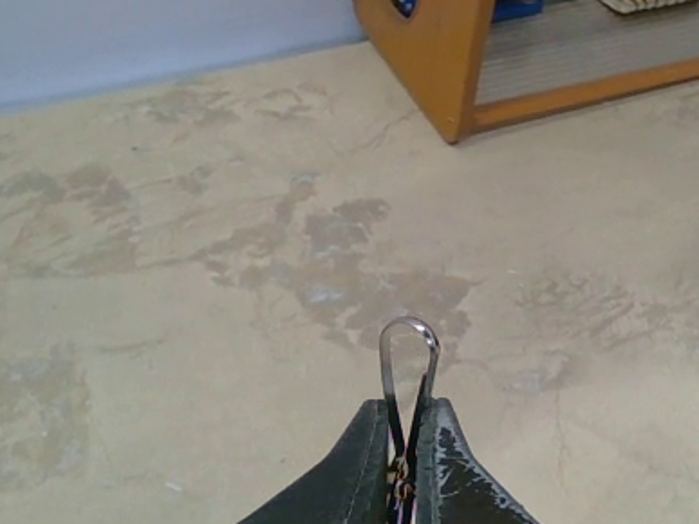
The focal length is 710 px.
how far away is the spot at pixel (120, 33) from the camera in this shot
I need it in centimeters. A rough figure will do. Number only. 57
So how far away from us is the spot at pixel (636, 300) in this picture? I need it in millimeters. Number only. 429
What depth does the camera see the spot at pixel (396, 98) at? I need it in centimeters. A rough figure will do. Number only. 56
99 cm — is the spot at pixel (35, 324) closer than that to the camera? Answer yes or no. yes
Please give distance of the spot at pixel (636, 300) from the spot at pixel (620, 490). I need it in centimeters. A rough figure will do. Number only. 13
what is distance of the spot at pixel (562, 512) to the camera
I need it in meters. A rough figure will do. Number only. 0.34
